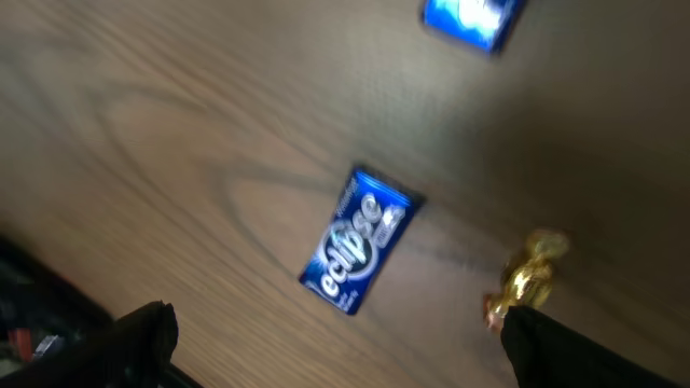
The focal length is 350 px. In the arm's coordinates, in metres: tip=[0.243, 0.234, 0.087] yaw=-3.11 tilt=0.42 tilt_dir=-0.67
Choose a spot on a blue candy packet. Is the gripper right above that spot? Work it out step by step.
Blue candy packet: at (358, 239)
Going straight down, the gripper lands at: (398, 225)
Error right in the image ≈ -0.020 m
Error up in the image ≈ -0.010 m
Image right, in the arm's axes = (cos(yaw), sin(yaw)) = (cos(-3.11), sin(-3.11)) = (-1.000, -0.032)
Image up, in the arm's axes = (-sin(yaw), cos(yaw)) = (0.032, -1.000)
Move = error right × image right + error up × image up = -0.020 × (-1.000, -0.032) + (-0.010) × (0.032, -1.000) = (0.020, 0.011) m
Goal = tip + move = (0.243, 0.234) + (0.020, 0.011) = (0.263, 0.245) m
Length of the move = √(0.020² + 0.011²) = 0.023 m
Lined up (within 0.02 m)? 0.023 ≥ 0.02, so no
